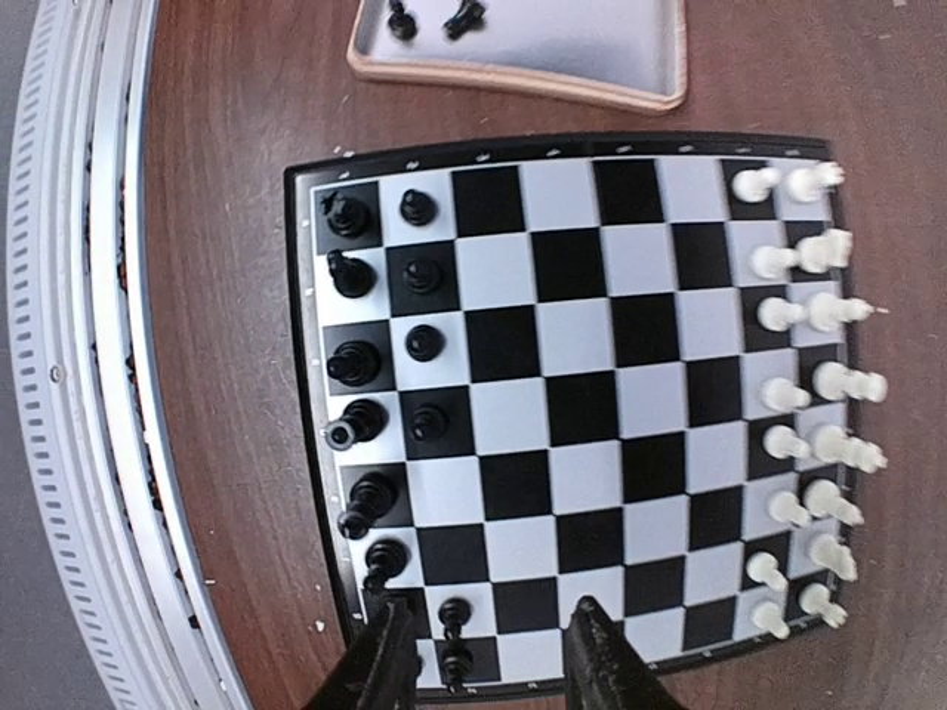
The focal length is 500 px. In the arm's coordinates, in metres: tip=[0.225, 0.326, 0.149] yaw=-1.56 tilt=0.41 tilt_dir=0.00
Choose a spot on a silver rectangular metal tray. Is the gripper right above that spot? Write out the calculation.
Silver rectangular metal tray: at (518, 82)
Going straight down, the gripper lands at: (486, 474)
Gap right in the image: about 0.019 m
Gap up in the image: about 0.183 m
Image right, in the arm's axes = (cos(yaw), sin(yaw)) = (cos(-1.56), sin(-1.56)) = (0.011, -1.000)
Image up, in the arm's axes = (-sin(yaw), cos(yaw)) = (1.000, 0.011)
Move = gap right * image right + gap up * image up = 0.019 * (0.011, -1.000) + 0.183 * (1.000, 0.011) = (0.183, -0.017) m
Goal = tip + move = (0.225, 0.326) + (0.183, -0.017) = (0.408, 0.309) m
Distance to move = sqrt(0.183^2 + (-0.017)^2) = 0.184 m
Lined up (within 0.02 m)? 0.184 >= 0.02, so no
